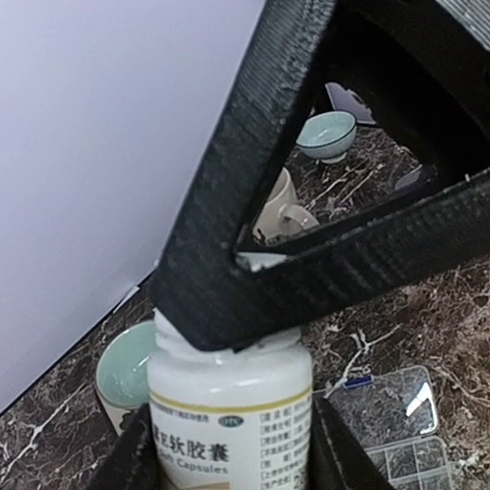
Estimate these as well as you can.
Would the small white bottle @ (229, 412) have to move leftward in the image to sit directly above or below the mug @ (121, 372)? Yes
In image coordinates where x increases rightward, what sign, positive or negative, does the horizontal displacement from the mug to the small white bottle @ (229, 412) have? Positive
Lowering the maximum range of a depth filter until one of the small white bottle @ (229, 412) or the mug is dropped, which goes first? The mug
